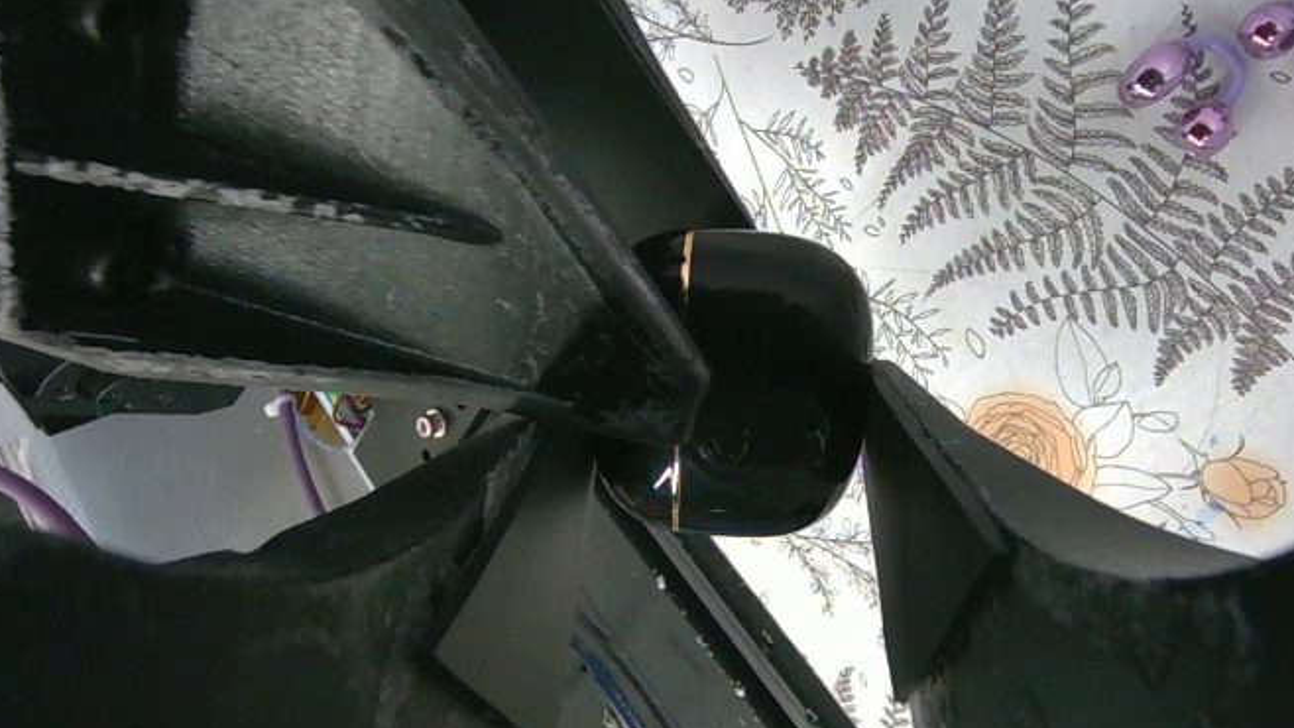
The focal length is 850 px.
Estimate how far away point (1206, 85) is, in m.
0.21
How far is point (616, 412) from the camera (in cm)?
11.3
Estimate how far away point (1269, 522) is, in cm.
21.6
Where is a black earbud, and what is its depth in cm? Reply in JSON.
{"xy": [764, 294], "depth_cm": 12.4}
